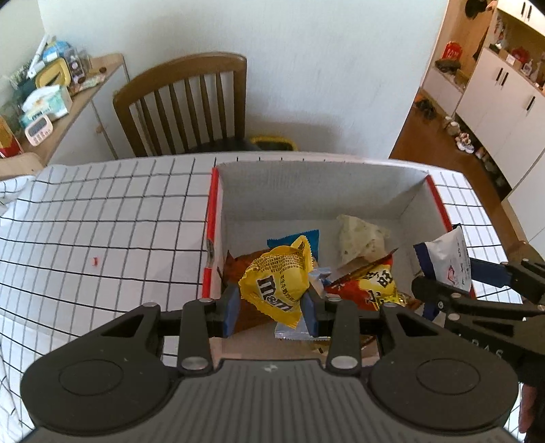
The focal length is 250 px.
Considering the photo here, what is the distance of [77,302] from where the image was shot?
0.919 ft

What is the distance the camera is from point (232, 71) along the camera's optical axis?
0.746m

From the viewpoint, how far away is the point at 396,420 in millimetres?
37

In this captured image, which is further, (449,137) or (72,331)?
(449,137)

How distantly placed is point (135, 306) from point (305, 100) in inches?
40.56

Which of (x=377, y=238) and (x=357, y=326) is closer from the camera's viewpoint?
(x=357, y=326)

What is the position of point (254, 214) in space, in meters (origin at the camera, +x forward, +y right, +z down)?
(0.347, -0.021, -0.017)

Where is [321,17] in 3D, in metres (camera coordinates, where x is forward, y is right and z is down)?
(0.677, 0.189, -0.762)

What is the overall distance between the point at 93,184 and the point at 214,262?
0.348m

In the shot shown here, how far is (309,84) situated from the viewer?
943mm

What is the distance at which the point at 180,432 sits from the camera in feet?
0.119

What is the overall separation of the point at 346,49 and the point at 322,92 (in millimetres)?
231

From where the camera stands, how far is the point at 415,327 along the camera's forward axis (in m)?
0.075

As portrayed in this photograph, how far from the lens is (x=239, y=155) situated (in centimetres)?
43.7

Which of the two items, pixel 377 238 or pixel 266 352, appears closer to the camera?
pixel 266 352

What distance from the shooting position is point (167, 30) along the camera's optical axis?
26.27 inches

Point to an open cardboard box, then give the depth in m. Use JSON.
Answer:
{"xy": [307, 184], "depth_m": 0.308}

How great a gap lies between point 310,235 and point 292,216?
0.047 m
